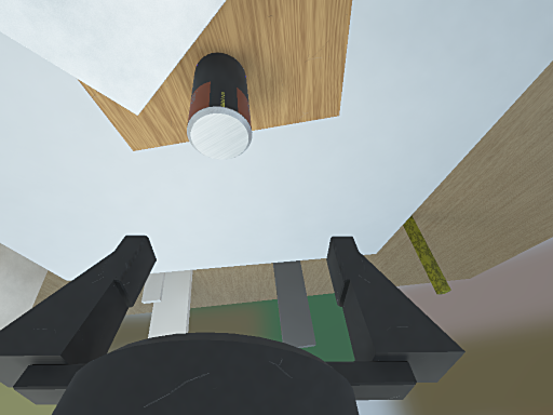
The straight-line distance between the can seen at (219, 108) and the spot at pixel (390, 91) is 10.9 in.
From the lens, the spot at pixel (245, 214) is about 23.2 in away.
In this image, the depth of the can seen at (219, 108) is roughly 9.1 in.
